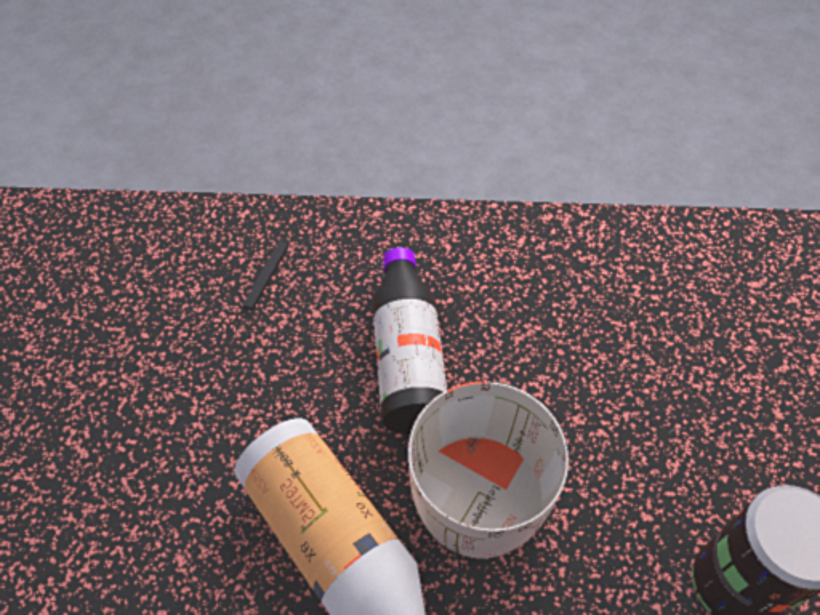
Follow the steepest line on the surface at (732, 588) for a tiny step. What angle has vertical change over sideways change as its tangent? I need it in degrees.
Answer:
90
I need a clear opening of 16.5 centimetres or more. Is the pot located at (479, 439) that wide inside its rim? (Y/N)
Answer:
N
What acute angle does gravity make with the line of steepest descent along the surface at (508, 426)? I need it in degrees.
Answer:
6
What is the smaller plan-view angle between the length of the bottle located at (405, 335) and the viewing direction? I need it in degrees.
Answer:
5
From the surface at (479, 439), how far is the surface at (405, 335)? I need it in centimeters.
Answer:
10.8
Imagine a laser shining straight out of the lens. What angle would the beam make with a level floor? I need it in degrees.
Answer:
56
